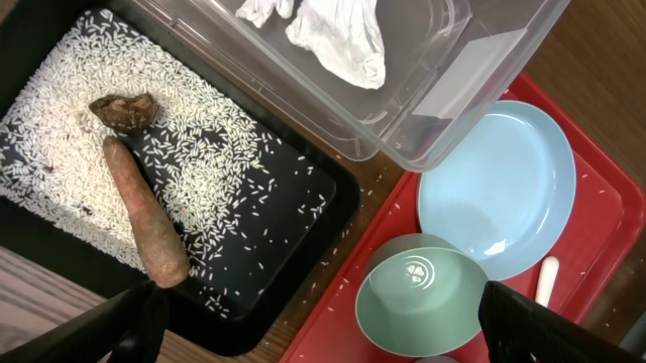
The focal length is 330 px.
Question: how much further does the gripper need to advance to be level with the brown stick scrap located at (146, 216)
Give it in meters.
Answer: 0.146 m

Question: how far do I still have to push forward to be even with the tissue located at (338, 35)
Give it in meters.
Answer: 0.225 m

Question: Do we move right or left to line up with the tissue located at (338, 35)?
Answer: right

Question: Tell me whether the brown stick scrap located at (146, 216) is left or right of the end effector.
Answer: left

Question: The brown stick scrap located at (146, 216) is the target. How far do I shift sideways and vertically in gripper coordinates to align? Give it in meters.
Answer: left: 0.138 m, then down: 0.064 m

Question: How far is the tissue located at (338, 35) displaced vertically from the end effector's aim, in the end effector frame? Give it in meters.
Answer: up: 0.062 m

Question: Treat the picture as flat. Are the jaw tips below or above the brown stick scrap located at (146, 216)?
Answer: below

